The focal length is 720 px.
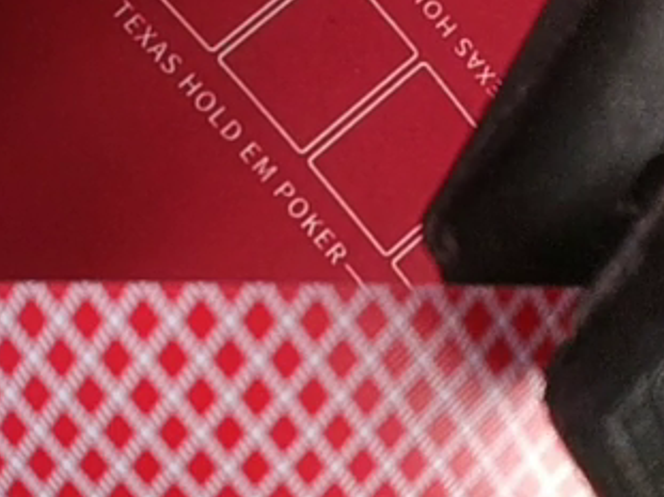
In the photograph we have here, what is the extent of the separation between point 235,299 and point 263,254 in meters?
0.150

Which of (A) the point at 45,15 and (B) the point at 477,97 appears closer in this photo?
(A) the point at 45,15

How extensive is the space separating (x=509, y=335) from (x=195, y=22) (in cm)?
16.0

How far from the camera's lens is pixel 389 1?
7.83 inches

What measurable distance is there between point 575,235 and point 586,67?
0.012 meters

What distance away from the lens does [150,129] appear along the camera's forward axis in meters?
0.188

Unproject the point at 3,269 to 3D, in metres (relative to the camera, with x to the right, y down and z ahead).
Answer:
(-0.090, 0.005, 0.183)

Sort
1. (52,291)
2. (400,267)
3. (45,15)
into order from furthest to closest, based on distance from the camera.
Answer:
(400,267)
(45,15)
(52,291)

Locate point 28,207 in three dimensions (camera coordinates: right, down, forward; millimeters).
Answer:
(-82, -12, 183)

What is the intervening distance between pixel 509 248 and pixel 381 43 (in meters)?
0.157

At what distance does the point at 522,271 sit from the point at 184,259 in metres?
0.150

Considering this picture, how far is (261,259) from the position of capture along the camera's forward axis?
19.8 centimetres

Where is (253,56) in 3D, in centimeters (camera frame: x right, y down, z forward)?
(-2.1, -5.3, 19.2)

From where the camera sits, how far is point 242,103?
19.3 cm

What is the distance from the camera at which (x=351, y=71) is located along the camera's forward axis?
198mm

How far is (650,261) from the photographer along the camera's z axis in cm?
3.8

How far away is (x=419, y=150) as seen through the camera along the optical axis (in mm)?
204

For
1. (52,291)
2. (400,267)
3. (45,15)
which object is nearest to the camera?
(52,291)

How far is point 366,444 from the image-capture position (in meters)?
0.051

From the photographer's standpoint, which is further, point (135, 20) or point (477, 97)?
point (477, 97)

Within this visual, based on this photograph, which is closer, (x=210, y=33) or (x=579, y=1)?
(x=579, y=1)

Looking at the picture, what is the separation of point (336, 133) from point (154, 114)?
5.0 centimetres

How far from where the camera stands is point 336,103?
0.651ft
